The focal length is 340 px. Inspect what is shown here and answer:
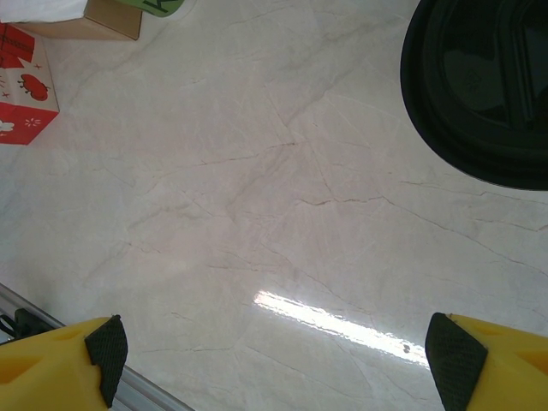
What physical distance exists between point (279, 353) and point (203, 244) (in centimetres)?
12.3

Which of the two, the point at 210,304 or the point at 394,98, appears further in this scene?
the point at 210,304

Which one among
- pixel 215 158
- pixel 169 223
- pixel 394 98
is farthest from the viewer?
pixel 169 223

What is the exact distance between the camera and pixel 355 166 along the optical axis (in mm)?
247

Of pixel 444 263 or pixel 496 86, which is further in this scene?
pixel 444 263

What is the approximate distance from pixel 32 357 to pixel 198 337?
290 mm

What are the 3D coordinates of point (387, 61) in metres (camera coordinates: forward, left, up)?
(0.231, -0.081, 0.101)

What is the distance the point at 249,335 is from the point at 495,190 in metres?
0.23

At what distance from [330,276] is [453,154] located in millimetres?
163

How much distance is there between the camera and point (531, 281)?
0.20 m

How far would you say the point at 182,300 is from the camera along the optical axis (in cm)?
34.9

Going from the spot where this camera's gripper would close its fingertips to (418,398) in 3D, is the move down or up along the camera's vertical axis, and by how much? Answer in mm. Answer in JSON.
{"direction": "down", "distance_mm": 98}

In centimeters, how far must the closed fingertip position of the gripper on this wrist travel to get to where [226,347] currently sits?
25.2

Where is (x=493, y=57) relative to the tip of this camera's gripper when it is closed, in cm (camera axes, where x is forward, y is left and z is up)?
(0.8, -6.6, 8.0)

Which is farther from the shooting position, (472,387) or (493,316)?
(493,316)

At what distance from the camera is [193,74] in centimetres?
32.7

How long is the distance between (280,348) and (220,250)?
0.10 m

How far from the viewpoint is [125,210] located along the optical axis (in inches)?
15.47

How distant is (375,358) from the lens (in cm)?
24.5

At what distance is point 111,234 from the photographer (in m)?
0.41

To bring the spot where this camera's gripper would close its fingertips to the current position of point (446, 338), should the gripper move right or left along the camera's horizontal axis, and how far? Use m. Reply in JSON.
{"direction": "right", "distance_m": 0.043}

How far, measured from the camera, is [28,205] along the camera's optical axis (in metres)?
0.52

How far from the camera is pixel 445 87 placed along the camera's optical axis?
0.11 meters

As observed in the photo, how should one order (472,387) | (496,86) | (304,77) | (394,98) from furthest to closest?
1. (304,77)
2. (394,98)
3. (496,86)
4. (472,387)

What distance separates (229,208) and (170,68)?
6.34 inches

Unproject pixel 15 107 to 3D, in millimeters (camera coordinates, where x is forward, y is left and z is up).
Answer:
(419, 319, 125)

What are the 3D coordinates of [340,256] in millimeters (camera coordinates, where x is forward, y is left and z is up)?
(256, -54, -38)
